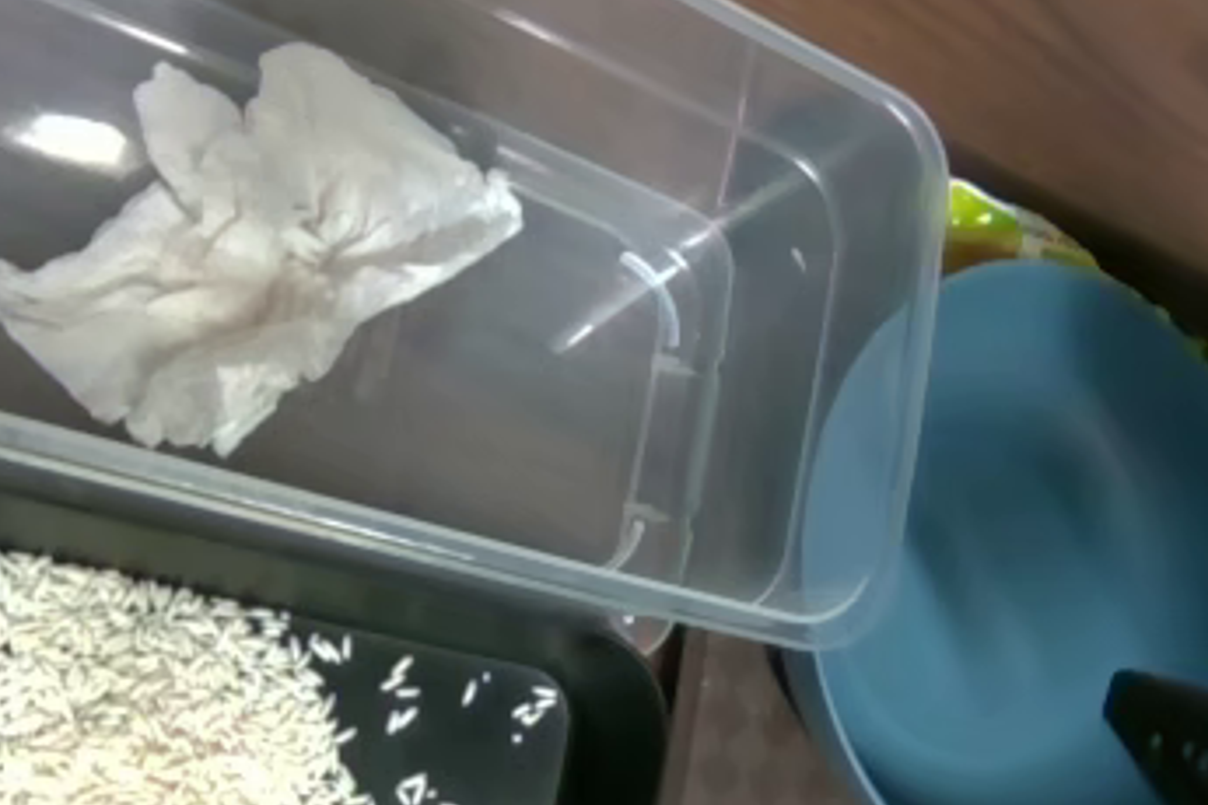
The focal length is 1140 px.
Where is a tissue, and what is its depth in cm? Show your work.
Location: (313, 211)
Edges: (83, 403), (390, 96)
Apparent span = √((390 − 83)² + (403 − 96)²) = 434 px
Actual span ≈ 10.1 cm
Distance = focal length × actual span / apparent span = 1140 × 10.1 / 434 = 26.5 cm
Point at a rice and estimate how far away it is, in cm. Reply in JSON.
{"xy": [40, 733], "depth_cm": 26.0}
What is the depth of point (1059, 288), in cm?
36.5
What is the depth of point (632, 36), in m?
0.25
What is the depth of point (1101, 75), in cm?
45.4
